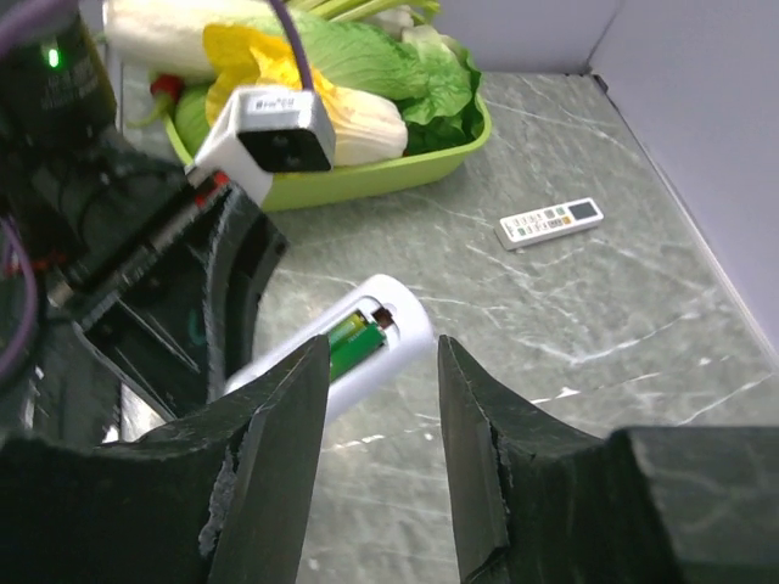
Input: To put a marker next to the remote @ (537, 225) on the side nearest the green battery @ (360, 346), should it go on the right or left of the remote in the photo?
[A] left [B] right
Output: A
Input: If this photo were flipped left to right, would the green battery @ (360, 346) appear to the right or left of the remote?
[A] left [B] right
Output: B
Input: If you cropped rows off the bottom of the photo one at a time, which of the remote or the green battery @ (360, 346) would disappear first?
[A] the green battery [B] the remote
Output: A
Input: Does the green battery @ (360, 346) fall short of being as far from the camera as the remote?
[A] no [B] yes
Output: B
